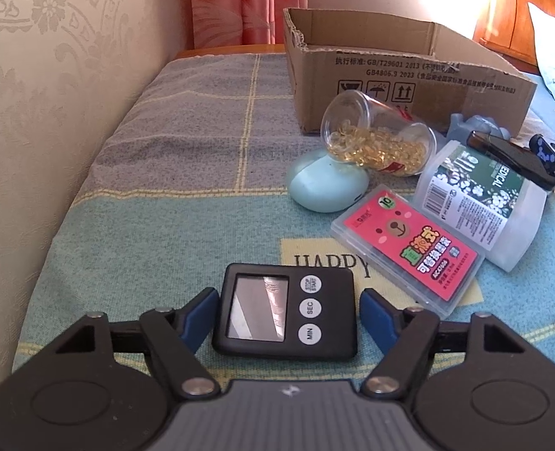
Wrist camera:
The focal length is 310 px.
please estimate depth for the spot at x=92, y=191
0.214 meters
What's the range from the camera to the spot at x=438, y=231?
0.176 meters
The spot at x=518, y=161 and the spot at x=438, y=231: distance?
0.088 meters
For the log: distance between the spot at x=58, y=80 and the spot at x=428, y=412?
0.305 meters
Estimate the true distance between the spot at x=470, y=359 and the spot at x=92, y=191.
0.253 meters
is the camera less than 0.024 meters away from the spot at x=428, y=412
Nope
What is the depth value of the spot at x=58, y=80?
0.195 meters
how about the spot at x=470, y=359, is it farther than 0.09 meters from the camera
Nope
